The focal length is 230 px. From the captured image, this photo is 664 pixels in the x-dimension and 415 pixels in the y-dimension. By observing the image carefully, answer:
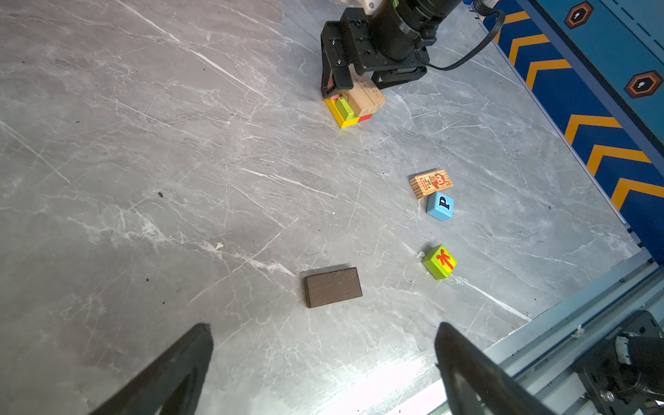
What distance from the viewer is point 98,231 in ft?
0.740

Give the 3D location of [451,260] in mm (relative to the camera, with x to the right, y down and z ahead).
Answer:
(161, 68, 295)

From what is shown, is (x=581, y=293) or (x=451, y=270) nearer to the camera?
(x=451, y=270)

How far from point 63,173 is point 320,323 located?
29.9 centimetres

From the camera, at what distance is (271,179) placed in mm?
293

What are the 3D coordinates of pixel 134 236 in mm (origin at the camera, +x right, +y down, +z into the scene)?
(-189, 32, 232)

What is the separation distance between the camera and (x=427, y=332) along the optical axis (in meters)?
0.272

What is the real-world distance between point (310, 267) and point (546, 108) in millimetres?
740

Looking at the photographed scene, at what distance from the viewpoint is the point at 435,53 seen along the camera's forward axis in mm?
505

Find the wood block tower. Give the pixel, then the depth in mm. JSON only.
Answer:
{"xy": [353, 108], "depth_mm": 325}

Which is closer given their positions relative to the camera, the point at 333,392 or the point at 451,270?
the point at 333,392

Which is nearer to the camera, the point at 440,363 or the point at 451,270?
the point at 440,363

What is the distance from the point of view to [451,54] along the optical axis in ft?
1.708

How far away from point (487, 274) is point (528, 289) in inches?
2.77

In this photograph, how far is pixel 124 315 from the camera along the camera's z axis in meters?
0.208

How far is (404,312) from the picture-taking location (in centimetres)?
27.4

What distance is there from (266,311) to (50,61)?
37.5cm

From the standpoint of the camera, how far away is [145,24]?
33.2 cm
